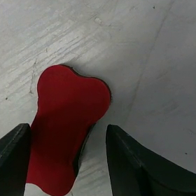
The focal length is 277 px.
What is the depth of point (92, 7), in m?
0.151
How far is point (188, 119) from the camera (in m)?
0.151
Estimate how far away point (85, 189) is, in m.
0.171
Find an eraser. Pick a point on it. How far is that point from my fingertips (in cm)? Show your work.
Where the fingertips would meet: pixel (63, 126), depth ≈ 14.9 cm
Eraser: pixel (70, 101), depth ≈ 14.7 cm
Ahead = object depth - fingertip depth = 14.7 - 14.9 = -0.2 cm
Right of the fingertips ≈ 0.4 cm
Down from the fingertips ≈ -1.4 cm
Straight-line distance = sqrt(ahead^2 + right^2 + down^2) = sqrt((-0.2)^2 + 0.4^2 + (-1.4)^2) = 1.5 cm
